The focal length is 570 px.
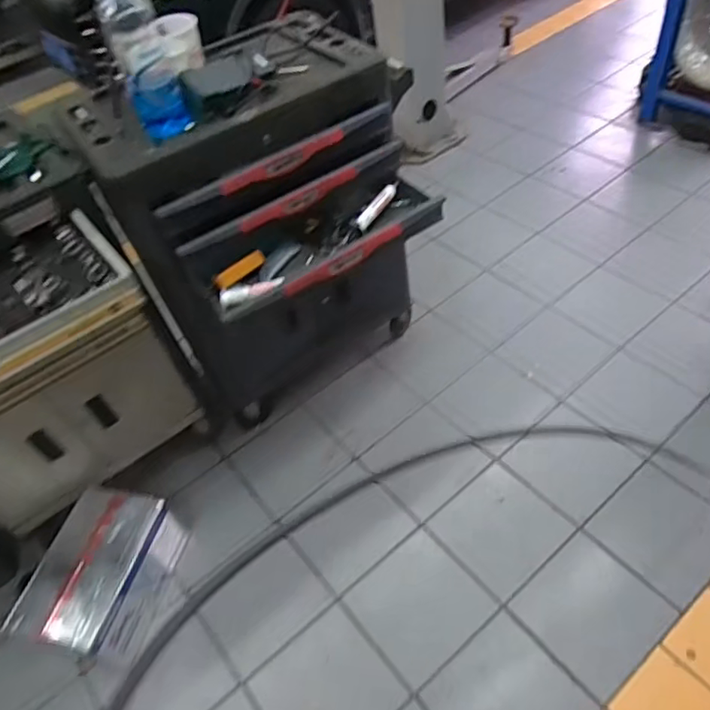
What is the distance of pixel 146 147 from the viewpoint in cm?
129.5

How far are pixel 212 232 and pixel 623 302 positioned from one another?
1.57 metres

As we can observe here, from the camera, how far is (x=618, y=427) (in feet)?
5.70

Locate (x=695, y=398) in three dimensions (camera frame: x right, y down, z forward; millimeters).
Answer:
(1087, 139, 1767)

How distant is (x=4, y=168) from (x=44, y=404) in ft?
1.73

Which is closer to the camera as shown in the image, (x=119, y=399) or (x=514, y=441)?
(x=119, y=399)

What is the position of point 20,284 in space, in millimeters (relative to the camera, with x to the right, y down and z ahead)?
(-638, -133, 1121)

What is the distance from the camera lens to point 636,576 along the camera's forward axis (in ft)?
4.69

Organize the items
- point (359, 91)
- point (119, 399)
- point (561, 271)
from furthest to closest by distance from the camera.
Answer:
point (561, 271), point (119, 399), point (359, 91)

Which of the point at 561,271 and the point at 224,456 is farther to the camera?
the point at 561,271

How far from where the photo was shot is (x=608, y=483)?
1596mm

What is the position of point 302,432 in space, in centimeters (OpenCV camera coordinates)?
(-17.1, 25.5, 186.5)

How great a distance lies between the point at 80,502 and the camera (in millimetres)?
1561

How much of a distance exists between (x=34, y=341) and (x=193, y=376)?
68.1cm

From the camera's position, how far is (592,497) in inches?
61.99

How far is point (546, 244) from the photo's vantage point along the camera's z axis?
7.723 feet

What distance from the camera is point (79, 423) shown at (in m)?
1.49

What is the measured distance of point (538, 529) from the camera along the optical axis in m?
1.54

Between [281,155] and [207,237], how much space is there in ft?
0.87

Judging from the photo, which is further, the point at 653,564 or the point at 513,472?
the point at 513,472

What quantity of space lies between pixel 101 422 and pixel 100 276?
0.58 metres

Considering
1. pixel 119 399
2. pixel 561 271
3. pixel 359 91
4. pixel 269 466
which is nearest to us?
pixel 359 91

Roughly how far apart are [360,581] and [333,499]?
0.791 ft
